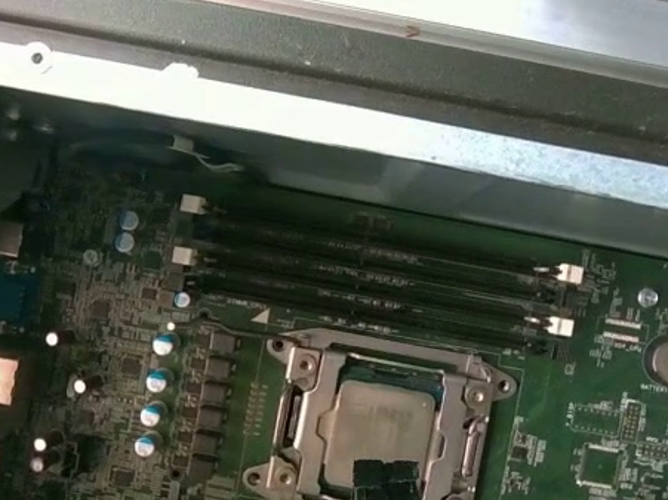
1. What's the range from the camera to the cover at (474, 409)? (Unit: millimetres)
I'd say 233 millimetres.
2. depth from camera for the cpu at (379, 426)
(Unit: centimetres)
23.1 centimetres or so.
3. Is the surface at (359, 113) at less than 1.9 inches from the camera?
Nope
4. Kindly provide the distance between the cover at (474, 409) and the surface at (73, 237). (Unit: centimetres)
The distance is about 17.7 centimetres.
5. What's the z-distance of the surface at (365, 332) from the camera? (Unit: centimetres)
It's 24.0 centimetres away.
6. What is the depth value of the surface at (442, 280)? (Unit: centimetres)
Roughly 23.8 centimetres from the viewpoint.
